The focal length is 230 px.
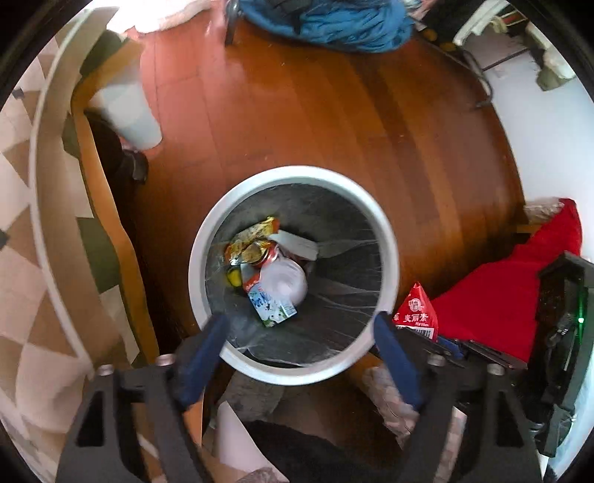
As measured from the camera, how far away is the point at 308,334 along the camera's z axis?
1.071 ft

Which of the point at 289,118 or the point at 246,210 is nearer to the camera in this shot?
the point at 246,210

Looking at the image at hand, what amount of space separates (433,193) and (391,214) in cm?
22.1

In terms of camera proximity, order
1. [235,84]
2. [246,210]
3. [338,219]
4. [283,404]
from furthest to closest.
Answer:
1. [283,404]
2. [235,84]
3. [338,219]
4. [246,210]

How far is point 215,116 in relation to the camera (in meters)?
0.456

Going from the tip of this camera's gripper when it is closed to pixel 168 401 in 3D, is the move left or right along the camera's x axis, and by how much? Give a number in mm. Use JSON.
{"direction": "left", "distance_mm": 43}

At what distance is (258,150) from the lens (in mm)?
491

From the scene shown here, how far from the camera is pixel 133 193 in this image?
15.92 inches

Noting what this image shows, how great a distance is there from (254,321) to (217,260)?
114mm

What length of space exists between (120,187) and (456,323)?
2.548 feet

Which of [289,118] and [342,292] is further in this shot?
[289,118]

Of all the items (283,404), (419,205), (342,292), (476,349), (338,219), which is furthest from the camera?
(419,205)

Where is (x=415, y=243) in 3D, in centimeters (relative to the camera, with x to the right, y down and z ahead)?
(35.6, -2.6, 63.3)

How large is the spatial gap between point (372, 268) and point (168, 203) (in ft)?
1.406

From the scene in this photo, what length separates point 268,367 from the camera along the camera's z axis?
9.41 inches

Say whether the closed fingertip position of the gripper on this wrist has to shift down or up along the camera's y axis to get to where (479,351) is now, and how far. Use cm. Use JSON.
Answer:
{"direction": "down", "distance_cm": 4.8}

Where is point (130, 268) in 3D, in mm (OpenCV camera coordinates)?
(-184, 17, 199)

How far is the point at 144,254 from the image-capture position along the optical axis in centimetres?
42.1

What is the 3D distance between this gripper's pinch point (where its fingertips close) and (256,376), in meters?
0.149

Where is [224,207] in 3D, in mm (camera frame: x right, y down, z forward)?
(-74, -44, 214)

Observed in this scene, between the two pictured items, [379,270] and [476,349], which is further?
[379,270]

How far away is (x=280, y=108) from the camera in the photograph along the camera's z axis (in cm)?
50.2

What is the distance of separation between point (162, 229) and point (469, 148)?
122.2cm

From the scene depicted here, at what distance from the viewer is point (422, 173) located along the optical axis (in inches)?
25.36

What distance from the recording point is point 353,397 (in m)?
0.588

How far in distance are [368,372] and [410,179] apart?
56.4 centimetres

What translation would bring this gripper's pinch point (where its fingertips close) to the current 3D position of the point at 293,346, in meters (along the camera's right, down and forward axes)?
(-0.007, 0.093, 0.163)
